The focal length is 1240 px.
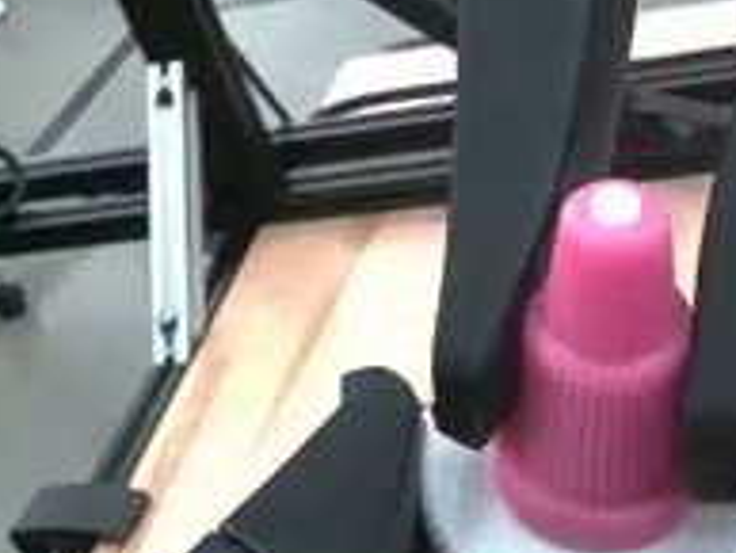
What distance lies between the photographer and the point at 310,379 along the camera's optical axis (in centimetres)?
57.6

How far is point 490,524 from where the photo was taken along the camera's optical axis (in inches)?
3.44

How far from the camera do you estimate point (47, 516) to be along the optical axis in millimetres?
541

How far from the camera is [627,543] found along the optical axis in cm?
8.4

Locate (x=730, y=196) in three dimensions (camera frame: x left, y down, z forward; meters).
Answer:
(-0.025, -0.005, 0.082)

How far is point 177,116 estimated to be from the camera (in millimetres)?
637

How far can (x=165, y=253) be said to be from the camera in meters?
0.640

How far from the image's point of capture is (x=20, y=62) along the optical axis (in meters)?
3.365

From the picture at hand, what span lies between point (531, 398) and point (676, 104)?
0.552 m

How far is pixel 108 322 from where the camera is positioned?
2.244 metres

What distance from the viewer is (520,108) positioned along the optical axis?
88 mm

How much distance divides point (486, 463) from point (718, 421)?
1.9cm

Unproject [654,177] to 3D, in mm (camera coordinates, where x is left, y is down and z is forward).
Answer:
(-145, -50, 612)

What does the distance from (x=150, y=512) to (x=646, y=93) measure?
315 mm

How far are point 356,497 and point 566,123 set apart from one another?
3.0cm

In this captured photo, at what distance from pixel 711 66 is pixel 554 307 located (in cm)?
60.0

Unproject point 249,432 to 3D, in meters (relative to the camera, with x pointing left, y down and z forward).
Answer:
(0.051, 0.069, 0.560)
